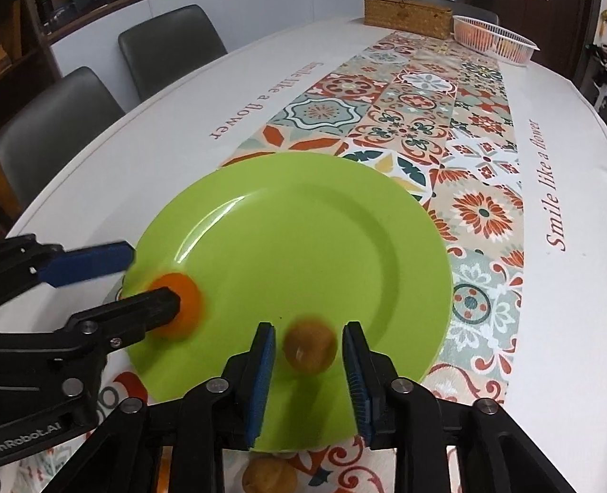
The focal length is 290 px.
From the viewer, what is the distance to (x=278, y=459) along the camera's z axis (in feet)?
0.376

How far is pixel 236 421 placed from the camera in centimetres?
6.9

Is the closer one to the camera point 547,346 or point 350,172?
point 547,346

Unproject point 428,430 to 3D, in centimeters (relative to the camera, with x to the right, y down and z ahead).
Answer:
(3.0, 4.4, 5.5)

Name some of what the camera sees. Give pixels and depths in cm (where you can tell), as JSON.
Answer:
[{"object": "green plate", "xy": [305, 229], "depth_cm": 21.1}, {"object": "orange fruit", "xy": [184, 300]}, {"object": "small brownish-yellow fruit", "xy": [309, 347], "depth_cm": 13.6}]

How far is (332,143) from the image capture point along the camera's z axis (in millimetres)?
284

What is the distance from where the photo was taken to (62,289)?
0.205 metres

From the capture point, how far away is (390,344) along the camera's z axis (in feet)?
0.483

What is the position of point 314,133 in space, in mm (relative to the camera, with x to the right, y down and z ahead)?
(11, -120, 296)

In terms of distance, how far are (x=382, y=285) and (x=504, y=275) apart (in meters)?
0.100

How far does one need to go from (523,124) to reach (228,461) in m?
0.502

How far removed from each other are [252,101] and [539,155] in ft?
1.272

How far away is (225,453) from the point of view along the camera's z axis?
0.426 ft

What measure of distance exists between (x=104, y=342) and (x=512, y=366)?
0.218 m

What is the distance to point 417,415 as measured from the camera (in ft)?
0.202

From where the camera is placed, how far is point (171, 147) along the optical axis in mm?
313

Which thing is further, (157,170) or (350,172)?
(157,170)

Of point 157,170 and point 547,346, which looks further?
point 157,170
